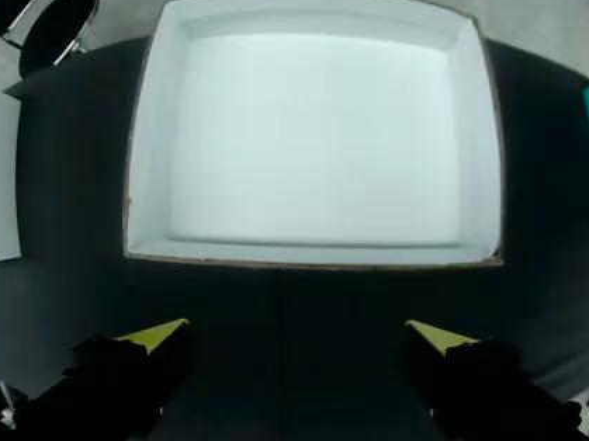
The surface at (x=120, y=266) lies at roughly 35.6 cm from the camera.
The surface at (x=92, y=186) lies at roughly 35.5 cm from the camera.
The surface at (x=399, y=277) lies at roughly 34.8 cm from the camera.
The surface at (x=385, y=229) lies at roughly 34.5 cm from the camera.
